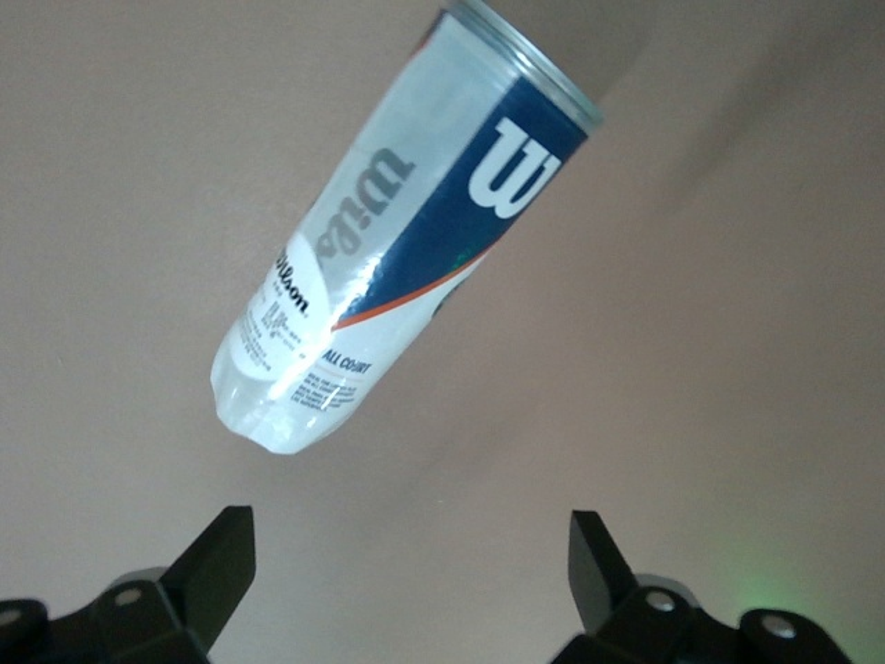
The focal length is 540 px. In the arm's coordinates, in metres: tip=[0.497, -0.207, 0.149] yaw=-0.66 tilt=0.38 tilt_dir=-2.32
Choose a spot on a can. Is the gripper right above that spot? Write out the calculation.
Can: pixel (480, 118)
Spot straight below the gripper: (436, 322)
Error right in the image ≈ 0.022 m
Error up in the image ≈ 0.113 m
Image right, in the arm's axes = (cos(yaw), sin(yaw)) = (cos(-0.66), sin(-0.66)) = (0.790, -0.613)
Image up, in the arm's axes = (-sin(yaw), cos(yaw)) = (0.613, 0.790)
Move = error right × image right + error up × image up = 0.022 × (0.790, -0.613) + 0.113 × (0.613, 0.790) = (0.087, 0.076) m
Target = tip + move = (0.497, -0.207) + (0.087, 0.076) = (0.584, -0.131) m
Distance to move = √(0.087² + 0.076²) = 0.116 m
Lined up (within 0.02 m)? 0.116 ≥ 0.02, so no
